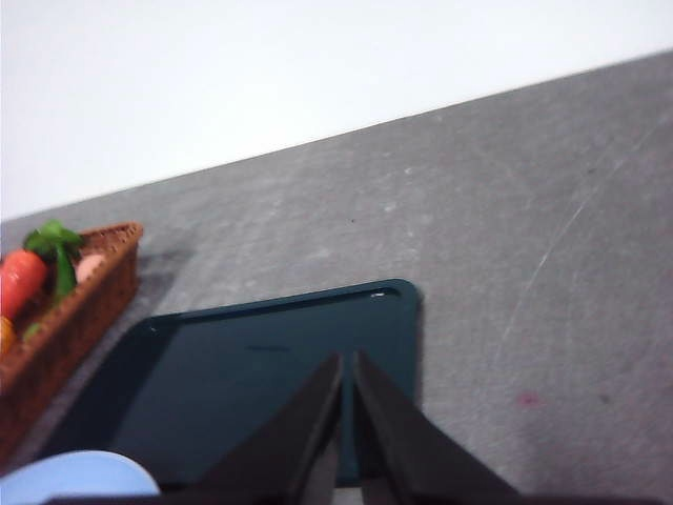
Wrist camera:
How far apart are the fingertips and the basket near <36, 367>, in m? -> 0.335 m.
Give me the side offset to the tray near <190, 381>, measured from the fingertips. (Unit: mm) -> Left: 114 mm.
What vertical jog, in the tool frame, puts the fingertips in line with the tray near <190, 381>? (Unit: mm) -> Down: 144 mm.
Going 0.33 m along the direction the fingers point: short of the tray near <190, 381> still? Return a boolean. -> False
